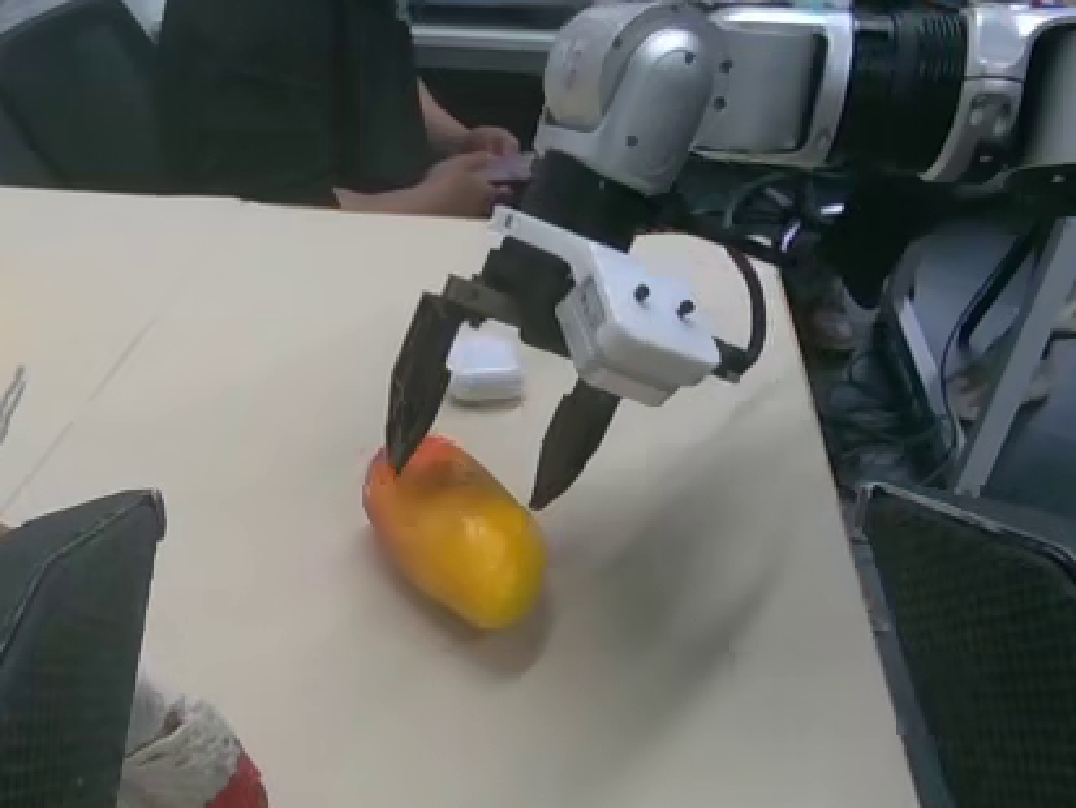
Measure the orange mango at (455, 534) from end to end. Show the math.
Real size ≈ 9.2 cm
Edges: (377, 456), (530, 609)
Size in the image = √((530 - 377)² + (609 - 456)²) = 216 px
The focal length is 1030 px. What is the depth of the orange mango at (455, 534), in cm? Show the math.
Depth = focal length · real size / size in the image = 1030 · 9.2 / 216 = 43.9 cm
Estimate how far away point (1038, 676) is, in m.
0.075
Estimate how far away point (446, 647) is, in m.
0.404
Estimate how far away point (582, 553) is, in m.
0.446
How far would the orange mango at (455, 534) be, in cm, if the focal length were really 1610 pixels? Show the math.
Depth = focal length · real size / size in the image = 1610 · 9.2 / 216 = 68.6 cm
